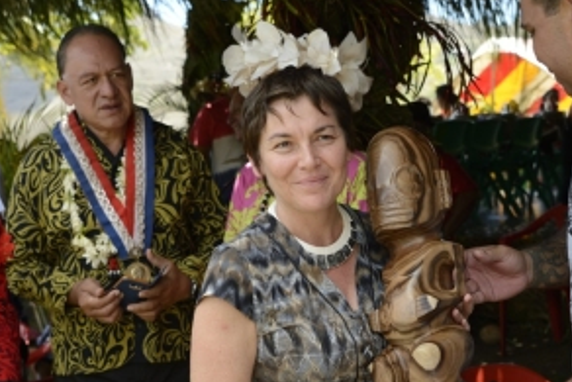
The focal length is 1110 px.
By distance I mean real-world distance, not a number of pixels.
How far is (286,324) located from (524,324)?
20.1 feet

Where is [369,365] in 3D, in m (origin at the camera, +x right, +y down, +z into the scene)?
(0.16, 0.34, 2.14)

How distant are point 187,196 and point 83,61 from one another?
21.9 inches

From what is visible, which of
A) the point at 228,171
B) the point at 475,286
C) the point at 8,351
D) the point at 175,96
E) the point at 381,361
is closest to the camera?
the point at 381,361

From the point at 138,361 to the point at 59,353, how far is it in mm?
285

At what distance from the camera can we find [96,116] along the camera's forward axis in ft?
12.0

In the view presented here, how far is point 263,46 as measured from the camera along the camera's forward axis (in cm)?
287

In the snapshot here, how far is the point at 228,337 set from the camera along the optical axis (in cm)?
204

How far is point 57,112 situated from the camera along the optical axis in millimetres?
12908

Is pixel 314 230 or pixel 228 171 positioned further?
pixel 228 171

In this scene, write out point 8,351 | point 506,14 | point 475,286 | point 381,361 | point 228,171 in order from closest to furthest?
point 381,361
point 475,286
point 8,351
point 228,171
point 506,14

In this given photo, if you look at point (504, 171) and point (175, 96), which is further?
point (175, 96)

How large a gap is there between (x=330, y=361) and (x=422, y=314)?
0.72 feet

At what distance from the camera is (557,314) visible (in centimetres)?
720

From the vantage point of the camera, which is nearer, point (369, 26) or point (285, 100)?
point (285, 100)

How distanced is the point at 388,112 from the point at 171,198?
816 millimetres

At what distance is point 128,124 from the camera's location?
12.3 ft

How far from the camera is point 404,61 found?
3.91 m

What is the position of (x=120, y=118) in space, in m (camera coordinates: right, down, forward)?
(-0.55, -0.24, 3.69)

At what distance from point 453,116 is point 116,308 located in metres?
8.83

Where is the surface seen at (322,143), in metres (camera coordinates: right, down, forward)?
(0.07, -0.09, 2.17)

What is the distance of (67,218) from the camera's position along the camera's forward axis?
3.62 metres

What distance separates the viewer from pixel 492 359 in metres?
7.31
